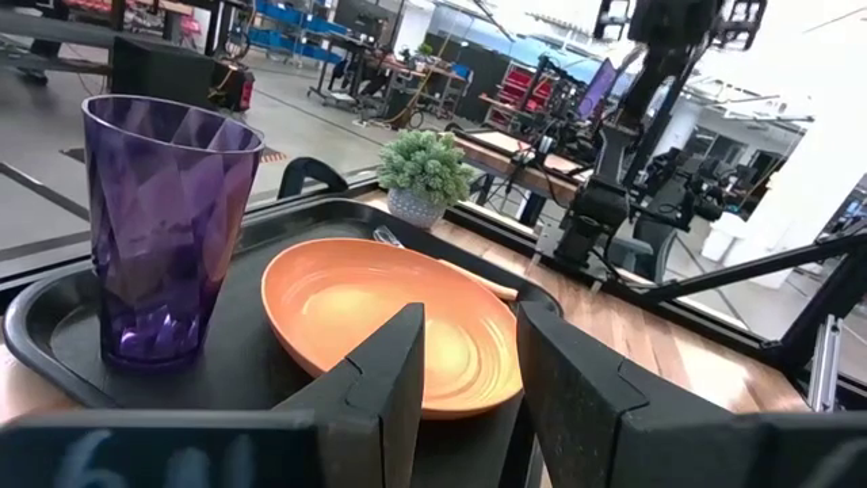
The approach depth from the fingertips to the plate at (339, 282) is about 31.4 cm.
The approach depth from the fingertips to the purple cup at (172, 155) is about 12.0 cm.
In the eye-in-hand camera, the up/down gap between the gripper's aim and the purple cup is 2.5 cm up.
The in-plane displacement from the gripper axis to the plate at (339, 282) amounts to 11.1 cm left and 13.1 cm down.
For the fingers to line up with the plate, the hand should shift 11.1 cm left.
